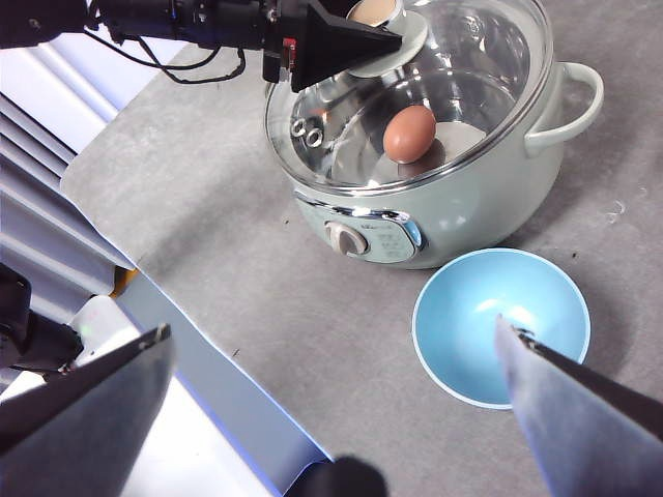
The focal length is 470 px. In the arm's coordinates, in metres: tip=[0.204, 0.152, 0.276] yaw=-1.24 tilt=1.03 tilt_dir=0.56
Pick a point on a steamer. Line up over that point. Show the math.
Steamer: pixel (456, 208)
Going straight down, the gripper lands at: (462, 488)
Gap right in the picture: about 0.033 m
Gap up in the picture: about 0.168 m
Picture right, in the arm's axes = (cos(yaw), sin(yaw)) = (cos(-1.24), sin(-1.24)) = (0.325, -0.946)
Picture up, in the arm's axes = (-sin(yaw), cos(yaw)) = (0.946, 0.325)
Move = gap right * picture right + gap up * picture up = 0.033 * (0.325, -0.946) + 0.168 * (0.946, 0.325) = (0.170, 0.023) m
Goal = tip + move = (0.204, 0.152) + (0.170, 0.023) = (0.374, 0.175) m
Distance to move = sqrt(0.170^2 + 0.023^2) = 0.172 m
Lined up before the move (within 0.02 m)? 0.172 >= 0.02, so no
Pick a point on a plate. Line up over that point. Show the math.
Plate: pixel (488, 312)
Going straight down, the gripper lands at: (462, 488)
Gap right in the picture: about 0.042 m
Gap up in the picture: about 0.125 m
Picture right, in the arm's axes = (cos(yaw), sin(yaw)) = (cos(-1.24), sin(-1.24)) = (0.325, -0.946)
Picture up, in the arm's axes = (-sin(yaw), cos(yaw)) = (0.946, 0.325)
Move = gap right * picture right + gap up * picture up = 0.042 * (0.325, -0.946) + 0.125 * (0.946, 0.325) = (0.132, 0.001) m
Goal = tip + move = (0.204, 0.152) + (0.132, 0.001) = (0.336, 0.153) m
Distance to move = sqrt(0.132^2 + 0.001^2) = 0.132 m
Lined up before the move (within 0.02 m)? 0.132 >= 0.02, so no
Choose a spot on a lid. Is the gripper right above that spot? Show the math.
Lid: pixel (488, 62)
Going straight down, the gripper lands at: (462, 488)
Gap right in the picture: about 0.083 m
Gap up in the picture: about 0.330 m
Picture right, in the arm's axes = (cos(yaw), sin(yaw)) = (cos(-1.24), sin(-1.24)) = (0.325, -0.946)
Picture up, in the arm's axes = (-sin(yaw), cos(yaw)) = (0.946, 0.325)
Move = gap right * picture right + gap up * picture up = 0.083 * (0.325, -0.946) + 0.330 * (0.946, 0.325) = (0.339, 0.029) m
Goal = tip + move = (0.204, 0.152) + (0.339, 0.029) = (0.543, 0.181) m
Distance to move = sqrt(0.339^2 + 0.029^2) = 0.340 m
Lined up (within 0.02 m)? 0.340 >= 0.02, so no
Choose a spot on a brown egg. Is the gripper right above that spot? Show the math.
Brown egg: pixel (409, 132)
Going straight down, the gripper lands at: (462, 488)
Gap right in the picture: about 0.005 m, ignoring height (the point only appears left of the landing spot because of the viewpoint)
Gap up in the picture: about 0.270 m
Picture right, in the arm's axes = (cos(yaw), sin(yaw)) = (cos(-1.24), sin(-1.24)) = (0.325, -0.946)
Picture up, in the arm's axes = (-sin(yaw), cos(yaw)) = (0.946, 0.325)
Move = gap right * picture right + gap up * picture up = 0.005 * (0.325, -0.946) + 0.270 * (0.946, 0.325) = (0.257, 0.083) m
Goal = tip + move = (0.204, 0.152) + (0.257, 0.083) = (0.461, 0.235) m
Distance to move = sqrt(0.257^2 + 0.083^2) = 0.270 m
Lined up (within 0.02 m)? 0.270 >= 0.02, so no
